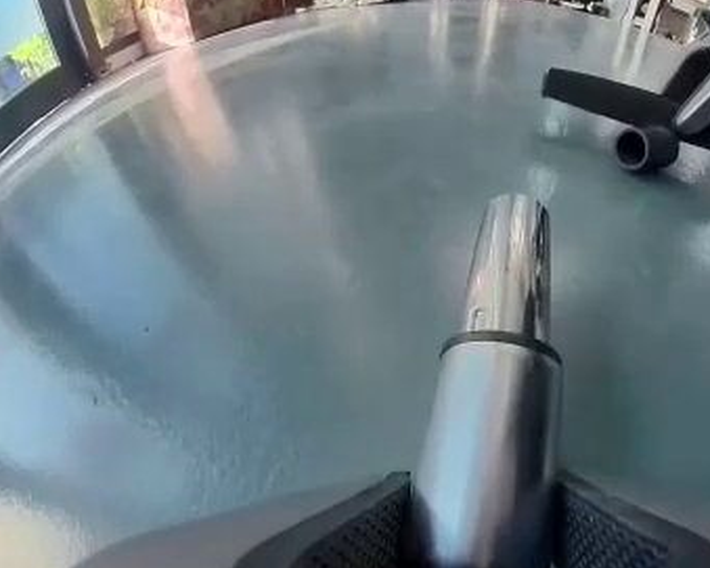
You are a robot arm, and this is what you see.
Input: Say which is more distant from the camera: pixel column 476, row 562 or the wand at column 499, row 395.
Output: wand at column 499, row 395
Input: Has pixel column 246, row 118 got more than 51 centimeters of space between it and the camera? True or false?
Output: False.
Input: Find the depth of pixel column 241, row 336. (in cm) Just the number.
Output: 17.2
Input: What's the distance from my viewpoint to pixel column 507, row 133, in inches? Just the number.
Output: 10.5
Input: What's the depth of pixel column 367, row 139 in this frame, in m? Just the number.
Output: 0.284
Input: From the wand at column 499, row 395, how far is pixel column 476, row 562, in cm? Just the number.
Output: 4.6
